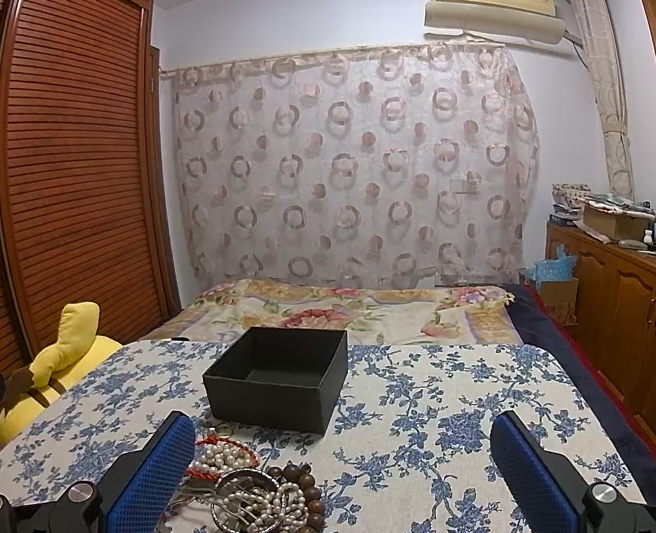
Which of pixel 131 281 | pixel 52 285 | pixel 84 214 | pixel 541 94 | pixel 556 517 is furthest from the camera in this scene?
pixel 541 94

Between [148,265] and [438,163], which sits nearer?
[148,265]

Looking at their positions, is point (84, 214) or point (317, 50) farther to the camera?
point (317, 50)

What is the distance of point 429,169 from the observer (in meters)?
2.10

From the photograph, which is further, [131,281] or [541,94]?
[541,94]

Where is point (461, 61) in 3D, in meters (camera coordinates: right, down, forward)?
(0.794, -1.302, 1.896)

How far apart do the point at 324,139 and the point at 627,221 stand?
68.82 inches

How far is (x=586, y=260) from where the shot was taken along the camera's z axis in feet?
5.14

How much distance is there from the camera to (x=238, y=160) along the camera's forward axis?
2.23m

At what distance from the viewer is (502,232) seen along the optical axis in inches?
82.02

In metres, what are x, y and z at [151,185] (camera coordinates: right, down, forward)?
(-0.732, -0.357, 1.366)

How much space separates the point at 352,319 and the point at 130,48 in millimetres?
1422

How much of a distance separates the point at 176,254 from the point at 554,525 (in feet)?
8.43

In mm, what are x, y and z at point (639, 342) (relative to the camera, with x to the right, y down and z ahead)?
(1276, 258, 1058)

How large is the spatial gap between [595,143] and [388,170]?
4.803 feet

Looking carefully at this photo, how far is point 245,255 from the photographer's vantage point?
93.54 inches

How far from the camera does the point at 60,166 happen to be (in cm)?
86.1

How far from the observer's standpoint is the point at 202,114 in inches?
85.99

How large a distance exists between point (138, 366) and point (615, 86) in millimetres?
2501

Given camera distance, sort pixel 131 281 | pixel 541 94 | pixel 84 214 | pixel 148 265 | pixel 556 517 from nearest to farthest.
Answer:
pixel 556 517
pixel 84 214
pixel 131 281
pixel 148 265
pixel 541 94

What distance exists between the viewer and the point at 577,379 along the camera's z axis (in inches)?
30.66

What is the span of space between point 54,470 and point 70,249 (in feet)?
2.88

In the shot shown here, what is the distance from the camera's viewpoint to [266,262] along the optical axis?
236.9cm
